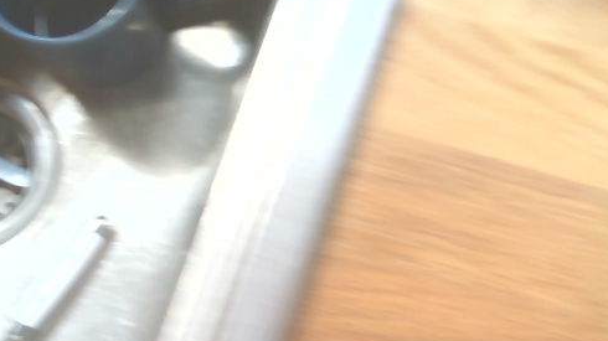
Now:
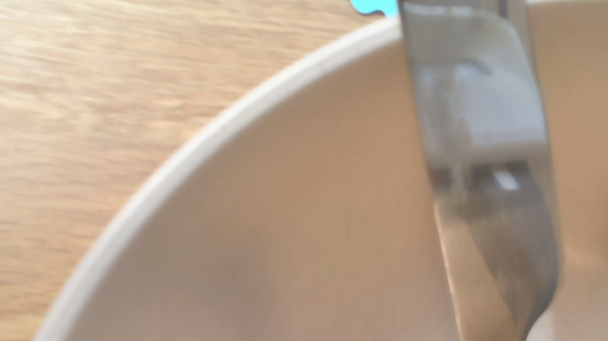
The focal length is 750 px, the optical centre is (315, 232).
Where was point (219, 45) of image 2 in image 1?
out of view
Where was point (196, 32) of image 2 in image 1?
out of view
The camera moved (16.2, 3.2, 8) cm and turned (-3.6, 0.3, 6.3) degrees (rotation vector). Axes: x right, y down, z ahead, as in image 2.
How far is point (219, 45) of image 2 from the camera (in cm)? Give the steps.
In image 1: out of view, so can't triangulate
Estimated depth ≈ 20.8 cm
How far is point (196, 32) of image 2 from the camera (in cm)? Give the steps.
In image 1: out of view, so can't triangulate
Estimated depth ≈ 20.8 cm
